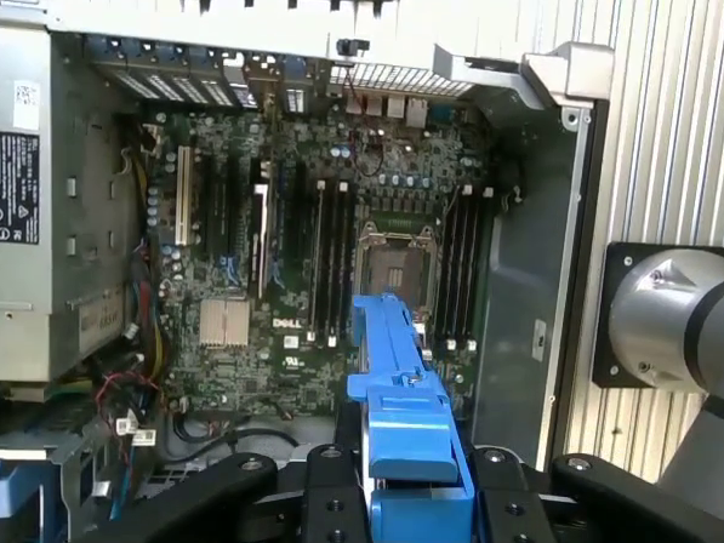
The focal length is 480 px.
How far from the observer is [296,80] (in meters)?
0.32

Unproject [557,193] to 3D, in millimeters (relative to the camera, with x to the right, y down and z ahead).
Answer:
(139, -56, 338)

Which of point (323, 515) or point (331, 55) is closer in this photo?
point (323, 515)

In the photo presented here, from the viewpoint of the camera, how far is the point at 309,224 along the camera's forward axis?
1.438 ft

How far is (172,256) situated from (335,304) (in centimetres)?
15.3

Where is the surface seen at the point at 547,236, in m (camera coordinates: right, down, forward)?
(0.138, -0.026, 0.354)

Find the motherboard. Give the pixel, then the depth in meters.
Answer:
[281, 258], 0.440 meters

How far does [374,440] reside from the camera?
0.10 meters

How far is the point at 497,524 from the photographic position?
0.263ft

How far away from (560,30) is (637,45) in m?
0.08

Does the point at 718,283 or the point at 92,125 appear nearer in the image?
the point at 92,125

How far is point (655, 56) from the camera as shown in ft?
1.59

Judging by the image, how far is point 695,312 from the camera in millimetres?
420

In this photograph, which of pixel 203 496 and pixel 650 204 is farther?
pixel 650 204

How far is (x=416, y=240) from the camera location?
1.477 feet

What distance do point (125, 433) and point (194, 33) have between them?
313 millimetres

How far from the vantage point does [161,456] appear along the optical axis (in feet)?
1.50

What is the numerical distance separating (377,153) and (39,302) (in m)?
0.29
